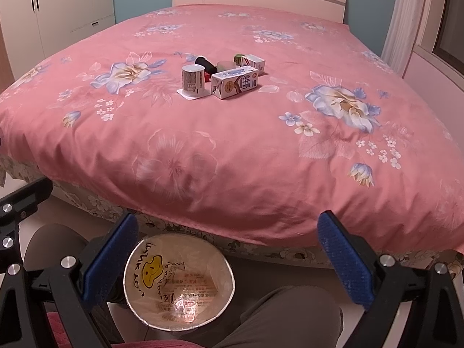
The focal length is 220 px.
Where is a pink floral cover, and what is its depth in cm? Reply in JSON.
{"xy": [331, 130], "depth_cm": 42.0}
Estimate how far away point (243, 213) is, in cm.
36.8
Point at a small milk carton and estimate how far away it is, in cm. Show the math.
Location: (230, 82)
Edge pixels: (231, 69), (238, 94)
Apparent size = sqrt((238 - 231)**2 + (94 - 69)**2) = 26 px
Real size ~ 6.0 cm
Distance from the camera = focal length * real size / apparent size = 220 * 6.0 / 26 = 50.8 cm
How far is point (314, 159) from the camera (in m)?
0.361
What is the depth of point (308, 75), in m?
0.615
